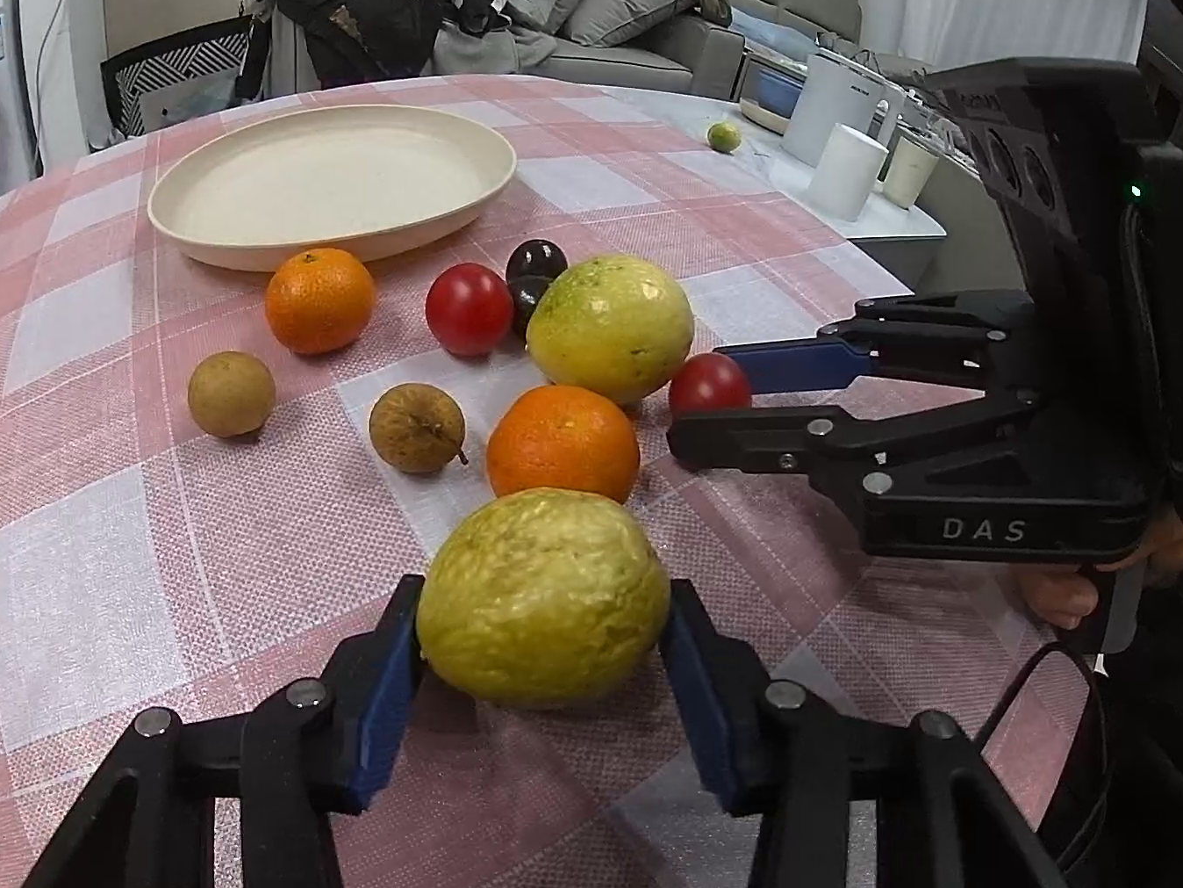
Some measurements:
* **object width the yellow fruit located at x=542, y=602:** 0.048 m
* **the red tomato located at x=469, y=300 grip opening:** 0.030 m
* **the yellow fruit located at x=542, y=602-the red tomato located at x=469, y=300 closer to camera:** the yellow fruit
